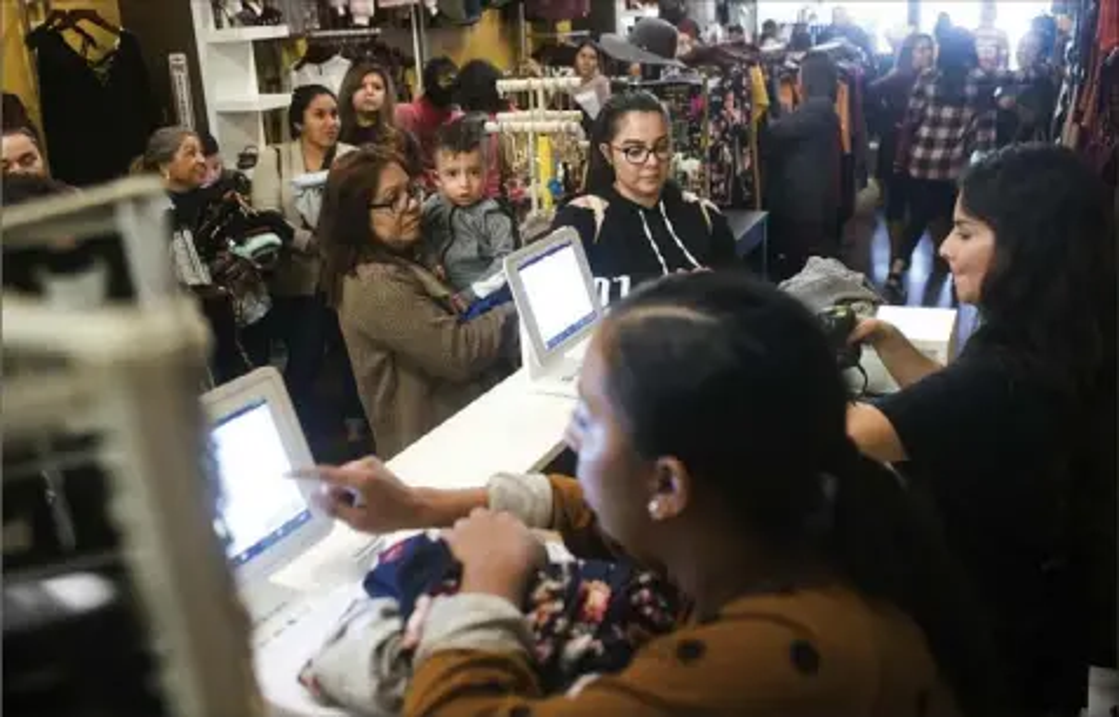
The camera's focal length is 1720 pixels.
(1) Width of the store employee seen at [1023, 419] please.
(A) 12.4 ft
(B) 1.5 ft
(C) 6.1 ft
(D) 3.0 ft
Solution: B
